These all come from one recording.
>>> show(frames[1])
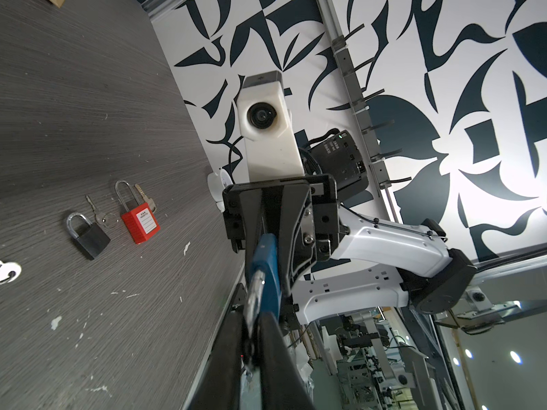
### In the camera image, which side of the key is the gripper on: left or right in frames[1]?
Right.

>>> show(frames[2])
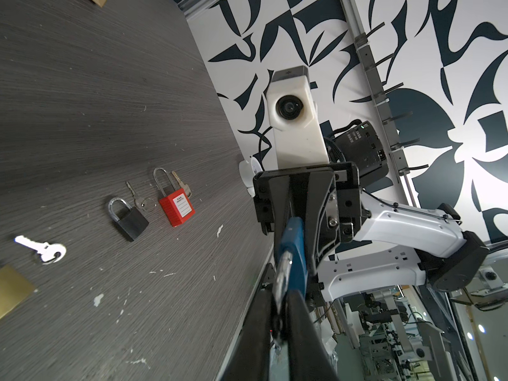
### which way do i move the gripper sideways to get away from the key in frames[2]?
Right.

